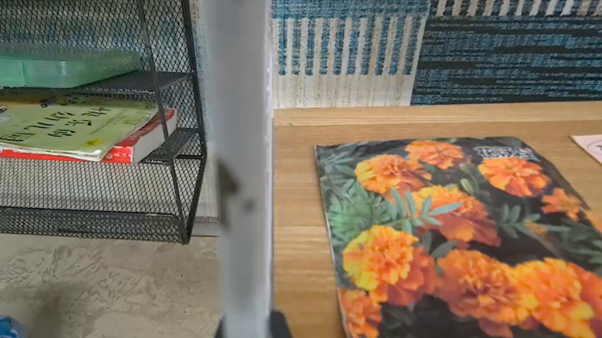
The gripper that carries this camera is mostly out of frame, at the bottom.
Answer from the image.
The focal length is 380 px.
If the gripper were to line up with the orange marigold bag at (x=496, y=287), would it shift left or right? Right
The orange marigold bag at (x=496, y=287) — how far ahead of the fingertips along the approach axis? 2.4 centimeters
